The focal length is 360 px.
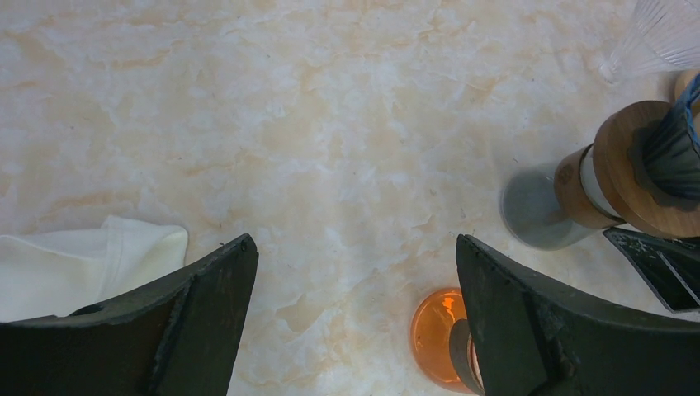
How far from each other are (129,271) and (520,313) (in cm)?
27.5

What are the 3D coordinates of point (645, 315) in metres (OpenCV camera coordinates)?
(0.058, 0.024, 0.071)

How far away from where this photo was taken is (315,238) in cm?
34.1

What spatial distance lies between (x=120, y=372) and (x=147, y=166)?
322mm

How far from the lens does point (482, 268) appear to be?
118 millimetres

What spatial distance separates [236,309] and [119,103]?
326mm

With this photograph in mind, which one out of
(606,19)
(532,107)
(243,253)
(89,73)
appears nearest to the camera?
(243,253)

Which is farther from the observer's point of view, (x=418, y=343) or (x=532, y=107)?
(x=532, y=107)

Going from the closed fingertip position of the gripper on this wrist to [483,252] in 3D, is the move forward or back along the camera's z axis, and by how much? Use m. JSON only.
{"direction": "back", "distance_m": 0.030}

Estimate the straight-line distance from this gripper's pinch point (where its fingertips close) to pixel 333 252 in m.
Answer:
0.195

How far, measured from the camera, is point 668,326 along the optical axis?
0.172 ft

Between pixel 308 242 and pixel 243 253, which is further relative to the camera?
pixel 308 242

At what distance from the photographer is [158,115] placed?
352mm

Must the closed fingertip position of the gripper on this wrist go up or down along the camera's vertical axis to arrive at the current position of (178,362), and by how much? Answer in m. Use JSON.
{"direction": "down", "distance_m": 0.019}

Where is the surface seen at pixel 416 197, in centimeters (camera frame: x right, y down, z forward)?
(6.2, -0.1, 36.6)

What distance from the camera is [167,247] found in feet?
0.998

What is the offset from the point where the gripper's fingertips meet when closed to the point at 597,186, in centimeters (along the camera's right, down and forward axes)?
(17.1, -2.7, 10.1)

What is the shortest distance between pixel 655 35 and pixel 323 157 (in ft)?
1.574

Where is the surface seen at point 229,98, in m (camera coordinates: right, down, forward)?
(-0.131, -0.102, 0.366)

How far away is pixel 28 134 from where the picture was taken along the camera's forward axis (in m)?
0.330

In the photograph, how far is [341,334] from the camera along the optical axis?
1.056ft

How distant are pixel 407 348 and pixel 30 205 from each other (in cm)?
36.2

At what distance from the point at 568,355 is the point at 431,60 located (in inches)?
15.50

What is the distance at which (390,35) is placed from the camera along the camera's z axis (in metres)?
0.413

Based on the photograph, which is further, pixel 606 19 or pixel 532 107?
pixel 606 19

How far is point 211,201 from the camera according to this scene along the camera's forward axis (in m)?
0.337

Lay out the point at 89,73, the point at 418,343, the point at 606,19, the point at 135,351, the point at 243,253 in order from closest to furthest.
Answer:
the point at 135,351 < the point at 243,253 < the point at 418,343 < the point at 89,73 < the point at 606,19
